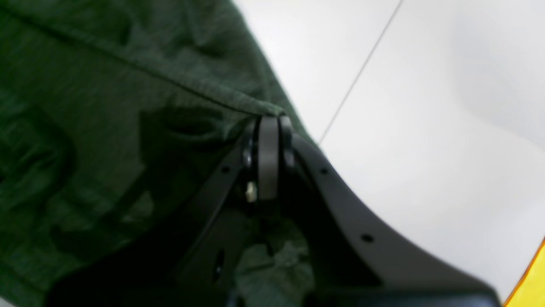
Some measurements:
> is the spot at pixel (301, 35) nearer to camera compared to the spot at pixel (213, 99)
(yes/no)
No.
> How far away from the viewer does the spot at pixel (139, 118) sit in m? Just the number.
0.129
> Guess how far the spot at pixel (524, 274) is from the lens. [m] Just the number.
0.272
> How far is the spot at pixel (178, 120) from where the picture was taken in m? Just the number.
0.131
> What's the camera's distance to the spot at pixel (114, 199) in m? Just the number.
0.133
> Determine whether the spot at pixel (103, 167) is located at a distance greater than 0.09 metres from the camera. (yes/no)
Yes.
